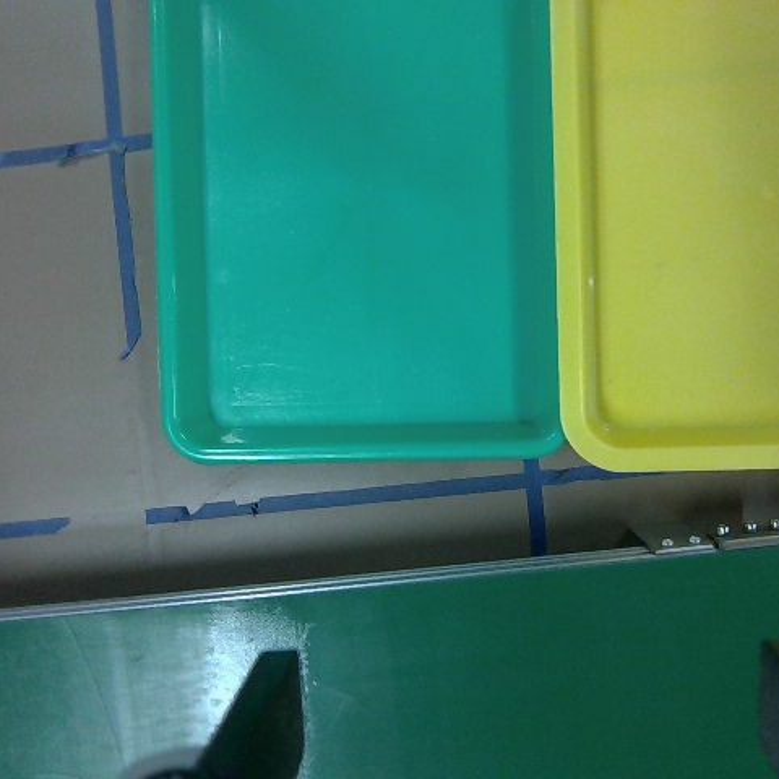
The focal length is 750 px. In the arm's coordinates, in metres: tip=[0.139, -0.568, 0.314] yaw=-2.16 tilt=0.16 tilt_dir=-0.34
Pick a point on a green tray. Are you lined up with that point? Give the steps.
Green tray: at (354, 228)
Going straight down, the gripper lands at: (511, 500)
Gap right in the image ≈ -0.093 m
Gap up in the image ≈ 0.173 m
Image right, in the arm's axes = (cos(yaw), sin(yaw)) = (cos(-2.16), sin(-2.16)) = (-0.556, -0.831)
Image up, in the arm's axes = (-sin(yaw), cos(yaw)) = (0.831, -0.556)
Move = gap right · image right + gap up · image up = -0.093 · (-0.556, -0.831) + 0.173 · (0.831, -0.556) = (0.195, -0.019) m
Goal = tip + move = (0.139, -0.568) + (0.195, -0.019) = (0.334, -0.587) m
Distance to move = √(0.195² + (-0.019)²) = 0.196 m
Lined up (within 0.02 m)? 0.196 ≥ 0.02, so no
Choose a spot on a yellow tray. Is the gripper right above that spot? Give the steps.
Yellow tray: at (758, 228)
Going straight down, the gripper lands at: (511, 500)
Gap right in the image ≈ 0.156 m
Gap up in the image ≈ 0.164 m
Image right, in the arm's axes = (cos(yaw), sin(yaw)) = (cos(-2.16), sin(-2.16)) = (-0.556, -0.831)
Image up, in the arm's axes = (-sin(yaw), cos(yaw)) = (0.831, -0.556)
Move = gap right · image right + gap up · image up = 0.156 · (-0.556, -0.831) + 0.164 · (0.831, -0.556) = (0.050, -0.221) m
Goal = tip + move = (0.139, -0.568) + (0.050, -0.221) = (0.189, -0.789) m
Distance to move = √(0.050² + (-0.221)²) = 0.227 m
Lined up (within 0.02 m)? 0.227 ≥ 0.02, so no
